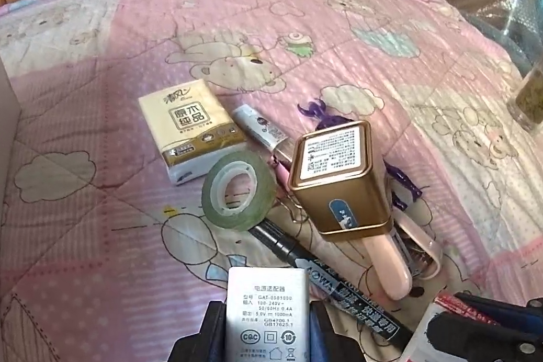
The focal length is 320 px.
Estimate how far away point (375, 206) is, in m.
0.165
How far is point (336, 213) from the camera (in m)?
0.174
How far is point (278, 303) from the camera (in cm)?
11.1
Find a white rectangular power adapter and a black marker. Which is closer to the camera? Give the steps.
White rectangular power adapter: pixel (266, 343), depth ≈ 10.6 cm
Black marker: pixel (347, 299), depth ≈ 17.5 cm
Depths: 10.6 < 17.5
Closer: white rectangular power adapter
